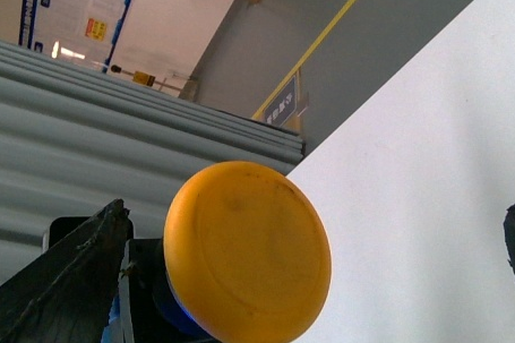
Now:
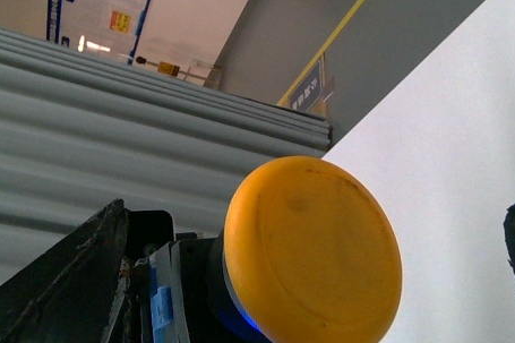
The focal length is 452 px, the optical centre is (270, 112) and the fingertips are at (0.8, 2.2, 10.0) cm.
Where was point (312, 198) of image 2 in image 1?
[249, 199]
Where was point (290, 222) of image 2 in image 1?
[226, 220]
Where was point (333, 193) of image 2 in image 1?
[269, 195]
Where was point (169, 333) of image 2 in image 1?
[115, 327]
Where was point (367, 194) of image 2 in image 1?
[302, 198]
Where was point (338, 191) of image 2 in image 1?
[275, 194]
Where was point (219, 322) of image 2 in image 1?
[161, 312]
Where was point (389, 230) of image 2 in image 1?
[322, 231]
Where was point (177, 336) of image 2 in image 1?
[122, 330]
